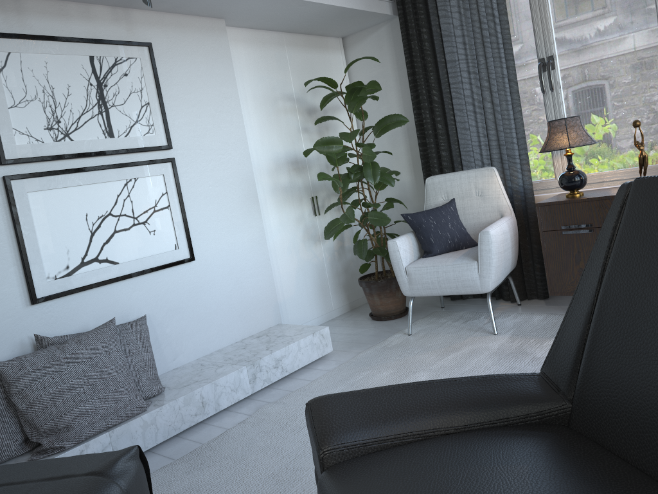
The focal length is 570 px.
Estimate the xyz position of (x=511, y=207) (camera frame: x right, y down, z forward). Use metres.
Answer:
(1.04, -0.10, 3.26)

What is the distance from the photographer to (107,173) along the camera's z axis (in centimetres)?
256

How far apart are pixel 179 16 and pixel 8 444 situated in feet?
6.88

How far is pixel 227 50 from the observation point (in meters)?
3.15

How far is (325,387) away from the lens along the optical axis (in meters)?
2.56

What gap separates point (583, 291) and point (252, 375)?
1767 mm

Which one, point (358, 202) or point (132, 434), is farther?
point (358, 202)

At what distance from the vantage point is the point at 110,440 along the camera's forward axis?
210 cm

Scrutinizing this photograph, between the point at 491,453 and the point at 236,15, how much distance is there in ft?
8.92

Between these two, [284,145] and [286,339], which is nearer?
[286,339]

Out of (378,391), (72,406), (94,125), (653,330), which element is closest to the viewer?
(653,330)

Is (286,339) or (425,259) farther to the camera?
(425,259)

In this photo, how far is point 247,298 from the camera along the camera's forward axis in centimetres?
312

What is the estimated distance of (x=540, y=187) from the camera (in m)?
3.35

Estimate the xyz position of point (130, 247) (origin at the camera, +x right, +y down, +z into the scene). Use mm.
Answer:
(-912, 106, 2611)

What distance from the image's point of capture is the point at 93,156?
8.28 feet

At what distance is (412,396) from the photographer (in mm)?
1249

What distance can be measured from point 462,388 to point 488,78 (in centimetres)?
245

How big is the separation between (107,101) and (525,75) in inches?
90.2

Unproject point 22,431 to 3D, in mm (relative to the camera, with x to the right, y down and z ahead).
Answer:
(-1089, 736, 2025)

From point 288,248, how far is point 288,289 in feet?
0.83

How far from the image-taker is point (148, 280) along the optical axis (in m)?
2.68

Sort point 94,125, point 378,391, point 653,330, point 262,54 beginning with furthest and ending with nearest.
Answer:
point 262,54
point 94,125
point 378,391
point 653,330
